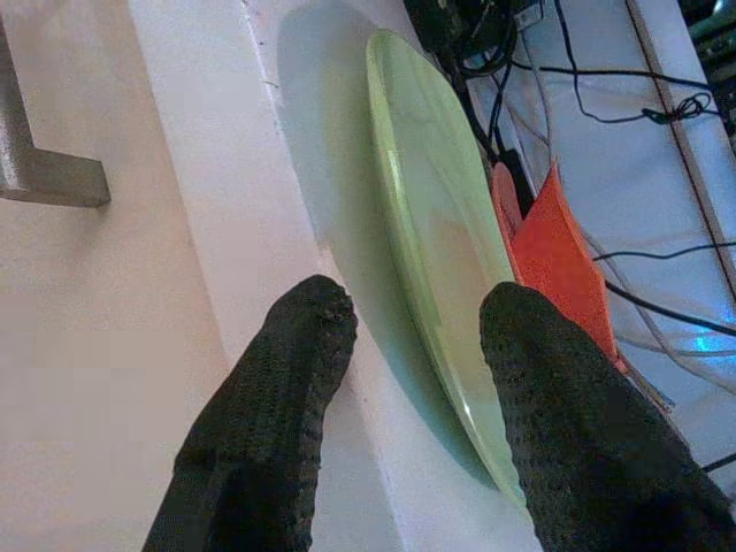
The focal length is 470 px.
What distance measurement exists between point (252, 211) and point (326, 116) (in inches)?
1.90

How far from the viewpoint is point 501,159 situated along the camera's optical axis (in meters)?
0.497

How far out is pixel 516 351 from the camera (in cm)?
8.0

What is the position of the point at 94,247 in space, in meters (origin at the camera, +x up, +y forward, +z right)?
(0.012, 0.165, -0.102)

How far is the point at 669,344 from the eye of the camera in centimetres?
53.8

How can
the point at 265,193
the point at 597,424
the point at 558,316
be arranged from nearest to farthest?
the point at 597,424 < the point at 558,316 < the point at 265,193

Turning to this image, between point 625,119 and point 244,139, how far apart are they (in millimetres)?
551

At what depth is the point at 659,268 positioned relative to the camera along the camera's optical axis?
536mm

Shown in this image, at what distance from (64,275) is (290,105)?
114 mm

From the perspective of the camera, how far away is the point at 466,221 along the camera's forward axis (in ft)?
0.795

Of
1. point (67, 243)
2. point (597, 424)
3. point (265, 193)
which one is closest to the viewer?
point (597, 424)

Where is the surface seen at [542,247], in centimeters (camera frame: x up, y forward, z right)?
(2.5, 37.2, 13.4)

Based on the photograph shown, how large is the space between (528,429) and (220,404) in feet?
0.159

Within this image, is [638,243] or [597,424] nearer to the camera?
[597,424]

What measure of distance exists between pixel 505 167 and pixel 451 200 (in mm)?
251

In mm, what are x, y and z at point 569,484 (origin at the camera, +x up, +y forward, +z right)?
(-28, 63, 26)

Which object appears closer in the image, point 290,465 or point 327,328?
point 290,465

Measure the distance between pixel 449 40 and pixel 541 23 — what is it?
238 mm

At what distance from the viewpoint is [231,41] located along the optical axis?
0.405ft

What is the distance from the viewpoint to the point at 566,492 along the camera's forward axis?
6.4 cm

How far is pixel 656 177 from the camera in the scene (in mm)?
533

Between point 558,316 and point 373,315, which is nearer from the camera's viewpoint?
point 558,316

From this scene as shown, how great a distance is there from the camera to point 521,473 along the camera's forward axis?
0.078m
